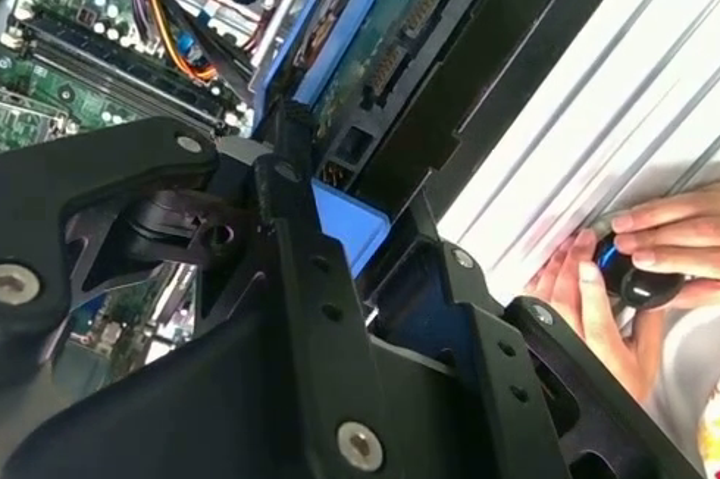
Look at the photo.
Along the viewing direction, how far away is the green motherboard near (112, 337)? 0.453 meters
